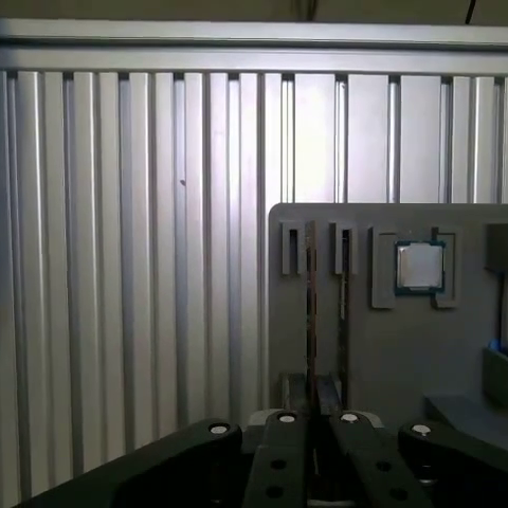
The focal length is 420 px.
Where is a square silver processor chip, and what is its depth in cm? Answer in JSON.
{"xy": [420, 258], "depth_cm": 29.7}
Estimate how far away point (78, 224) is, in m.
0.307
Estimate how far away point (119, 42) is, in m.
0.304
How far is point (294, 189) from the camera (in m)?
0.309
